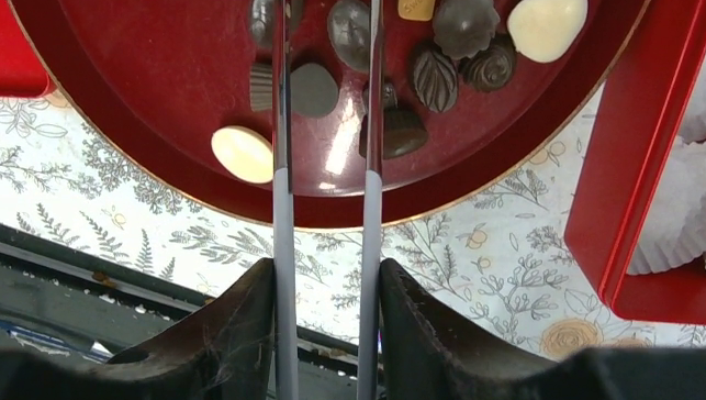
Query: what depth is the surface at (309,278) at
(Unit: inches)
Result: 12.7 inches
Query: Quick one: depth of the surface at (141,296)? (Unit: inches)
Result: 13.7 inches
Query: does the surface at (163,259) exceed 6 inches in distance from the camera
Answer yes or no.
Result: yes
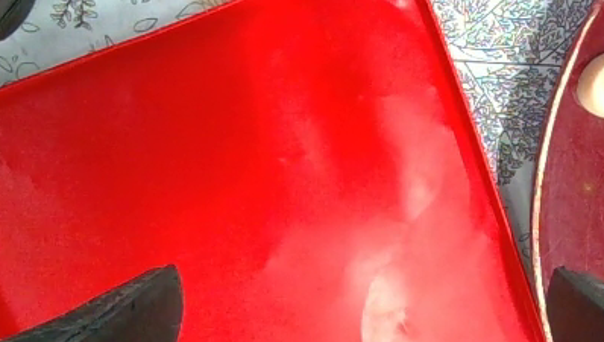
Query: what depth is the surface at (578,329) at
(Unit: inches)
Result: 4.8 inches
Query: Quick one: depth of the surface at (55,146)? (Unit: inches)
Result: 9.9 inches
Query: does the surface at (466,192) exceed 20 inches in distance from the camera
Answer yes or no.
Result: no
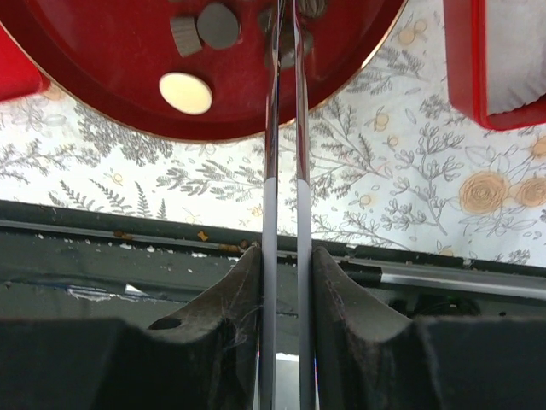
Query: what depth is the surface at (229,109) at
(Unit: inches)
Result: 11.5 inches
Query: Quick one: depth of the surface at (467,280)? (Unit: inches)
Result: 13.2 inches
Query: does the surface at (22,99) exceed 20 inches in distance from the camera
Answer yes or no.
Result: no
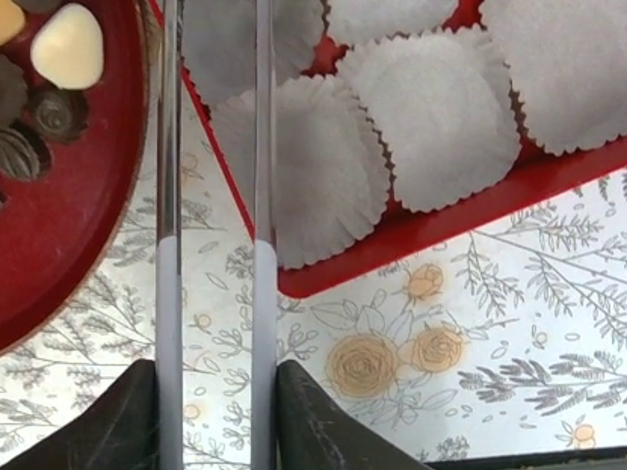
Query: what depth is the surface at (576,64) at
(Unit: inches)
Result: 12.3 inches
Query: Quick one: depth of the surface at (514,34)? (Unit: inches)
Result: 12.1 inches
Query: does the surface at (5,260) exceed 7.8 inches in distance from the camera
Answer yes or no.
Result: yes
